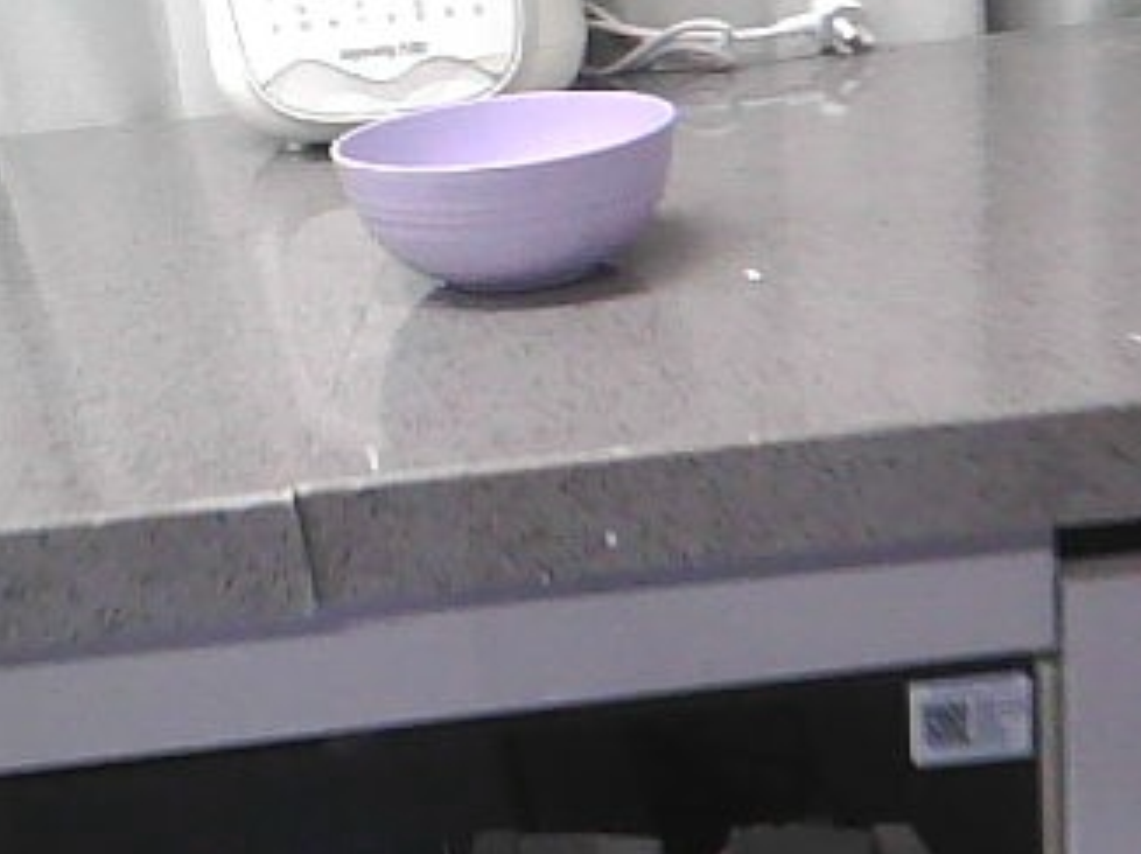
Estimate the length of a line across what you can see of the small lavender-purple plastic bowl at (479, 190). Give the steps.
Physical size ≈ 11.8 cm
Opposite edges: (344, 190), (659, 190)
Apparent size = 659 - 344 = 315 px
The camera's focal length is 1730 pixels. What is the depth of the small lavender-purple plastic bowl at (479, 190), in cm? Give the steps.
Distance = focal length * physical size / apparent size = 1730 * 11.8 / 315 = 64.8 cm
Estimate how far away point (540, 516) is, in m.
0.52
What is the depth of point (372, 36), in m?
0.90
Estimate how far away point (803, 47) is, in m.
1.08
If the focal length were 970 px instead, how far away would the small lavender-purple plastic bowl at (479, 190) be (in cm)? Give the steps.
Distance = focal length * physical size / apparent size = 970 * 11.8 / 315 = 36.3 cm
